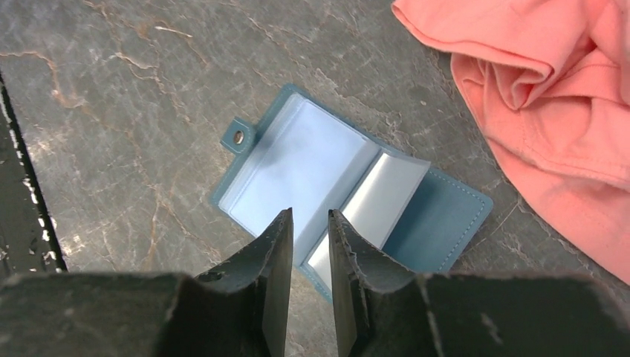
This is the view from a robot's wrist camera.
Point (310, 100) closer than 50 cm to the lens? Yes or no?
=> Yes.
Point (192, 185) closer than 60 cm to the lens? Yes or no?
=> Yes.
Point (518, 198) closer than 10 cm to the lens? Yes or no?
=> No.
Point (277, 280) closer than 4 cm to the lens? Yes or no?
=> No.
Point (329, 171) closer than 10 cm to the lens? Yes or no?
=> No.
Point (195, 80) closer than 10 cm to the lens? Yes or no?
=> No.
